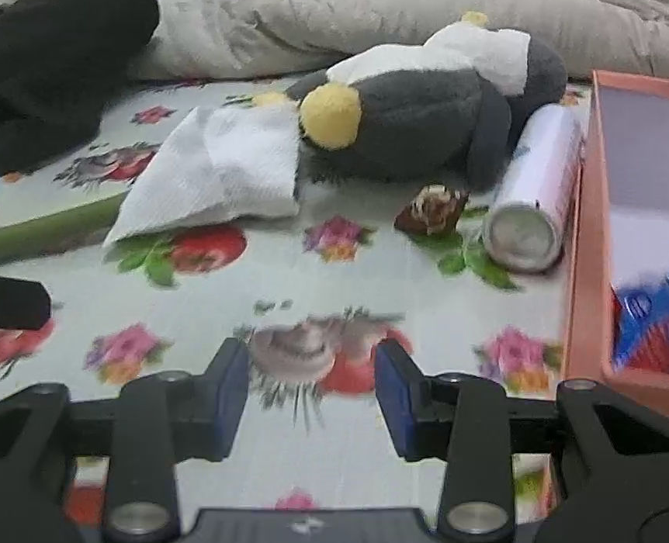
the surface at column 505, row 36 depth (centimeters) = 51
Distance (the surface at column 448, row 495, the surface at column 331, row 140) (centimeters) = 39
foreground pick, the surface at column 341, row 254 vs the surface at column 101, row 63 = surface at column 341, row 254
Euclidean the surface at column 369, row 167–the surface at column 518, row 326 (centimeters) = 19
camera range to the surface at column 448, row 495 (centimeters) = 7
